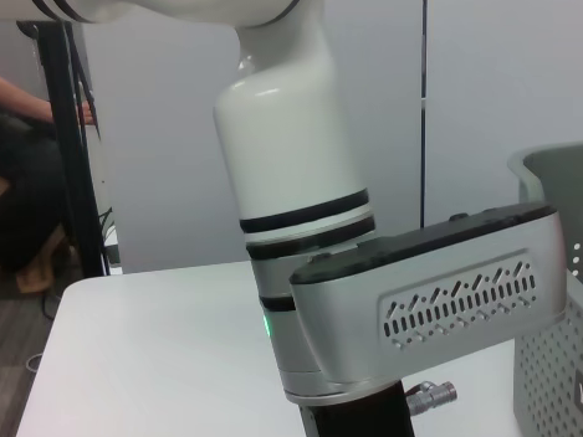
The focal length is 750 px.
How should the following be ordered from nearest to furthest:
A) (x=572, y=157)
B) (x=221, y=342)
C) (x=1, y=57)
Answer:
(x=572, y=157) < (x=221, y=342) < (x=1, y=57)

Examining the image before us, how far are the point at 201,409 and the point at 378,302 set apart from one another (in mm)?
338

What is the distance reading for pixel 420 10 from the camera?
862 millimetres

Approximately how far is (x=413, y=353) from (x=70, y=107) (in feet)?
3.48

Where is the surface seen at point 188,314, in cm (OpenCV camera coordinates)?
(-9.9, 9.3, 72.7)

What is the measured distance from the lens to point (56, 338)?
2.309 ft

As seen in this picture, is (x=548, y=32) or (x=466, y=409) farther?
(x=548, y=32)

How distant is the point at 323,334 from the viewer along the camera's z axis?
0.940 feet

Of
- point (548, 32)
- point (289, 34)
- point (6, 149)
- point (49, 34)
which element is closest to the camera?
point (289, 34)

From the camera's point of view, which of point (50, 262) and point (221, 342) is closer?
point (221, 342)

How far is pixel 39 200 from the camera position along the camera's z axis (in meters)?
2.42

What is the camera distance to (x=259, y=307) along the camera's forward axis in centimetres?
73.0

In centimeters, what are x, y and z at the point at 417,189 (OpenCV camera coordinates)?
(15.9, -3.7, 95.0)

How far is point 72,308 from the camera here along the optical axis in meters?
0.76

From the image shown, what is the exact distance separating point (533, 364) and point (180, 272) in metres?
0.45

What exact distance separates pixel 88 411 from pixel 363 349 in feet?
1.22

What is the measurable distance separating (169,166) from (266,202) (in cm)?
59.7

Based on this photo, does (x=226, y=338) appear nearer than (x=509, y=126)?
Yes

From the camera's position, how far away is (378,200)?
95.7cm

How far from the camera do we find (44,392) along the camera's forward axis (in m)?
0.62

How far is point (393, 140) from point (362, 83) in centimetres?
8.1

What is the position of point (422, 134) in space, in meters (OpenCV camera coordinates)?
(0.161, -0.103, 0.925)

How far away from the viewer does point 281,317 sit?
0.33 m
